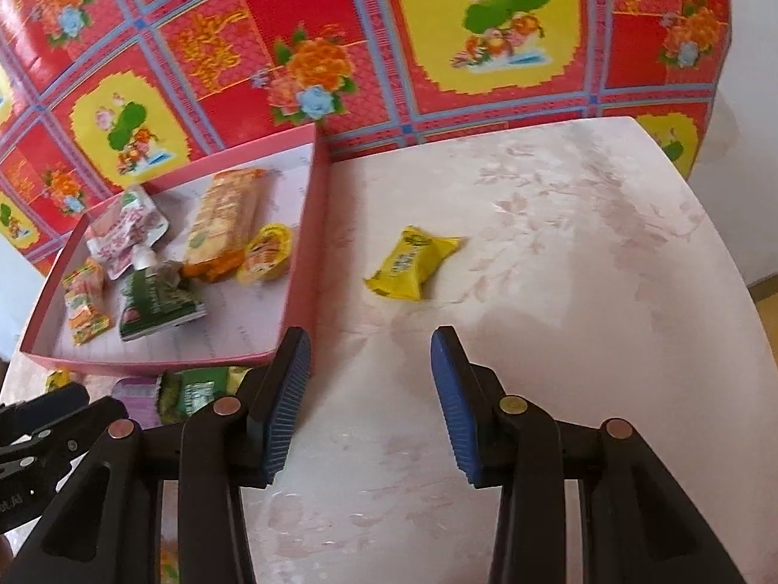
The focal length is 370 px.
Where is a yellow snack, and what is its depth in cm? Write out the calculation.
Location: (419, 252)
Endpoints: (387, 296), (432, 235)
Apparent span = sqrt((432 - 387)**2 + (296 - 235)**2) = 76 px
Actual span ~ 3.6 cm
Depth = focal length * actual span / apparent span = 370 * 3.6 / 76 = 17.5 cm
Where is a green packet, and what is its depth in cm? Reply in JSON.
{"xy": [159, 300], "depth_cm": 17.2}
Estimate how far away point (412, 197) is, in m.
0.217
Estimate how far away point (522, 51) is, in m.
0.197
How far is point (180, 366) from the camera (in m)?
0.142
